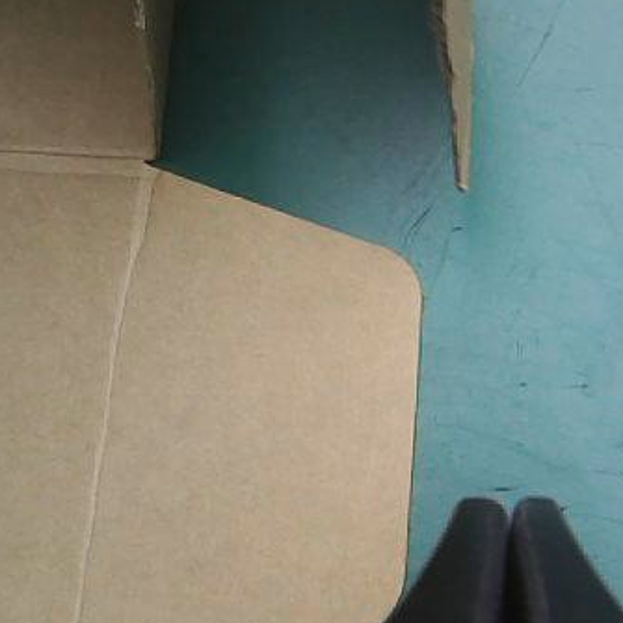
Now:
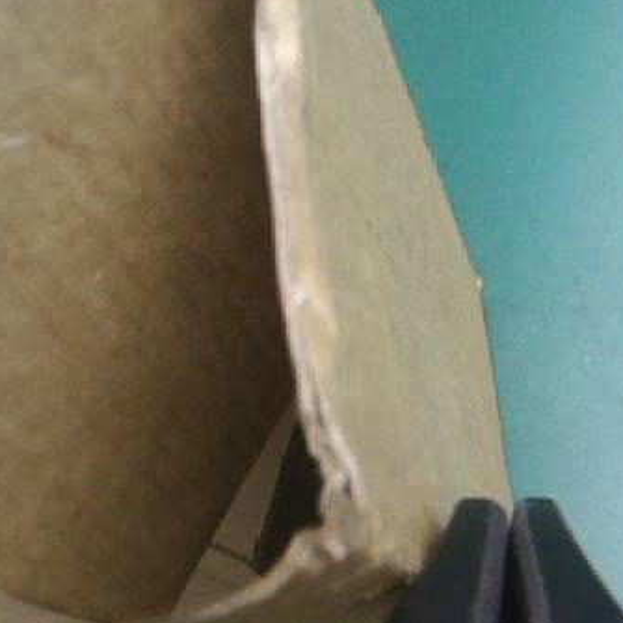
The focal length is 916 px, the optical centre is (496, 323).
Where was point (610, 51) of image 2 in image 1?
out of view
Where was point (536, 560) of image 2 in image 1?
on the gripper
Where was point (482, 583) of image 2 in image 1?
on the gripper
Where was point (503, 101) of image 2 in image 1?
out of view
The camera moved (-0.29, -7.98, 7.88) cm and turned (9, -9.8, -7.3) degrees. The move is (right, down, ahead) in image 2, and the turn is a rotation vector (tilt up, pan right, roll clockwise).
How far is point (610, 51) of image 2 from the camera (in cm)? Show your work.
In image 1: out of view, so can't triangulate
Depth by eye ≈ 32.1 cm
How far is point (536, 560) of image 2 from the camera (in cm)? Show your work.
In image 1: it moves with the camera, so can't triangulate
Depth by eye ≈ 9.9 cm
